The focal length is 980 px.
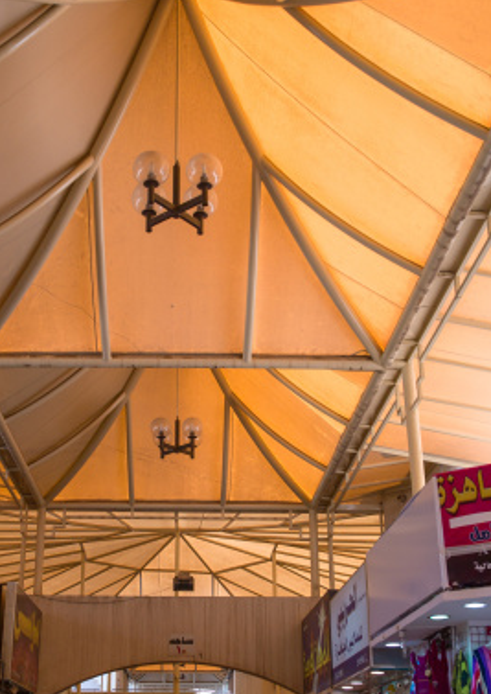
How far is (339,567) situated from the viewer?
2590 centimetres

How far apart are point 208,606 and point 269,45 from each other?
1306 cm

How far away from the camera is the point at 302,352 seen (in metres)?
13.6

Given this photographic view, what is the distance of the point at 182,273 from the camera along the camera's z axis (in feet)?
42.2

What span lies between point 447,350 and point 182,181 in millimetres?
4009

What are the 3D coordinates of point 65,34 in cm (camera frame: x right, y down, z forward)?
(-170, -293, 927)

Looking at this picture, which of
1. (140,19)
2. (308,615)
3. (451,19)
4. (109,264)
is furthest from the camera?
(308,615)

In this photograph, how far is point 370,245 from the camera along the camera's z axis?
36.4ft

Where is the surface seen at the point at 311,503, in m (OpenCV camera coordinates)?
(1.35, 3.22, 20.12)

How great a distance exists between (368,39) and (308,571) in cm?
1919

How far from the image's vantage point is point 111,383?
55.5 ft

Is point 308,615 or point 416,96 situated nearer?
point 416,96

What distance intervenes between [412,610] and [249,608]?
11233mm

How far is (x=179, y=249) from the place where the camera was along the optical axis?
12.6 meters

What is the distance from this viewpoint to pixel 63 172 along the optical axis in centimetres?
1114

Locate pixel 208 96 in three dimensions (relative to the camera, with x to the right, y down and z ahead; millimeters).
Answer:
(-416, -2756, 10987)

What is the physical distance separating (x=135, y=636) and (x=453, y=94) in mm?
14103

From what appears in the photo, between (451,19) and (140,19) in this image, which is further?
(140,19)

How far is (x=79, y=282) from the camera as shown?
42.1 feet

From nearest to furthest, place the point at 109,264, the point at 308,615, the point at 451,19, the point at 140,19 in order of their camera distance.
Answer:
1. the point at 451,19
2. the point at 140,19
3. the point at 109,264
4. the point at 308,615

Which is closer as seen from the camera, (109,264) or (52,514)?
(109,264)

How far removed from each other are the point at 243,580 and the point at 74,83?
1835cm

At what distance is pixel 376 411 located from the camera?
14.8 m
